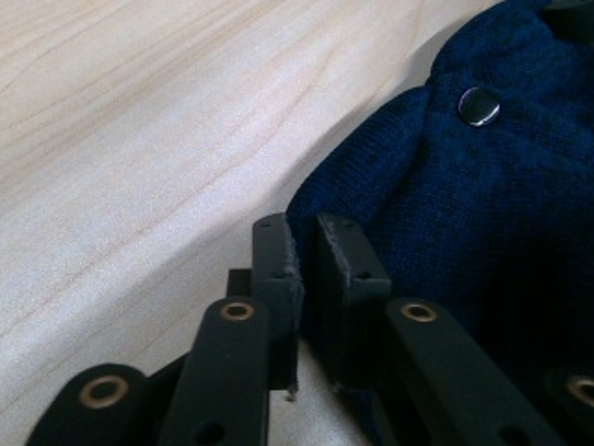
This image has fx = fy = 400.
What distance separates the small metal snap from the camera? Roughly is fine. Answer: 4 in
